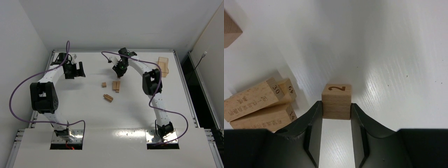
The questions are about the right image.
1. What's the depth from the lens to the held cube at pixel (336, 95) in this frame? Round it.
~13 centimeters
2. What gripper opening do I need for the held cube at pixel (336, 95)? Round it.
~3 centimeters
